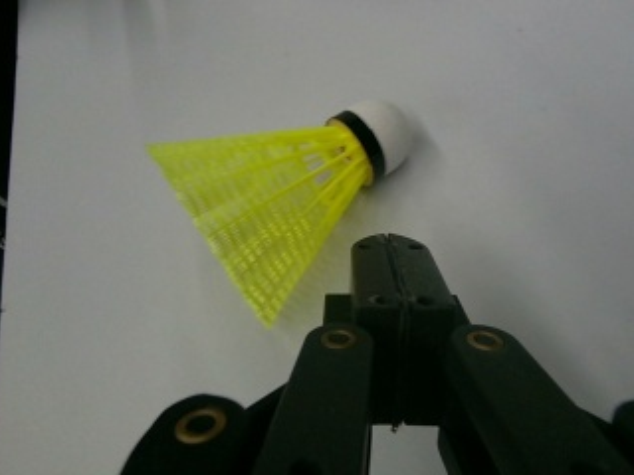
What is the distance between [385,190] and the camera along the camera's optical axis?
154 millimetres

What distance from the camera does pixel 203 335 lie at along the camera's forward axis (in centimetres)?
16.0

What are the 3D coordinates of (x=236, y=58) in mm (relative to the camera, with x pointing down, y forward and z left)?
(-92, 223, 41)

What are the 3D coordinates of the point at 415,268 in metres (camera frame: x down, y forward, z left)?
(0.006, 0.088, -0.020)

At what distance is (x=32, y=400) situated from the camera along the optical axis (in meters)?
0.181

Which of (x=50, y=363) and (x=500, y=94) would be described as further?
(x=50, y=363)

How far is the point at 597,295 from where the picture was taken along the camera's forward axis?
0.371ft

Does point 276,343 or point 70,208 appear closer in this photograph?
point 276,343

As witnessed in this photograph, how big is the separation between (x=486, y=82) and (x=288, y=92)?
0.086 meters

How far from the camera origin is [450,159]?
0.149 m

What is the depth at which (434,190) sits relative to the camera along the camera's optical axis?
0.146 m

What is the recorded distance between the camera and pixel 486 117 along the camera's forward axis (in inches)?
5.93

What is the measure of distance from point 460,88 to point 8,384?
0.223 metres

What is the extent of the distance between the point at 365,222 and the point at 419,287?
0.242 ft

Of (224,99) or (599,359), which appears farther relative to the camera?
(224,99)

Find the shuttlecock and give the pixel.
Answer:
(284, 194)

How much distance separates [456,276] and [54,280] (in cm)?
18.1

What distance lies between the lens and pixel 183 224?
0.188 metres
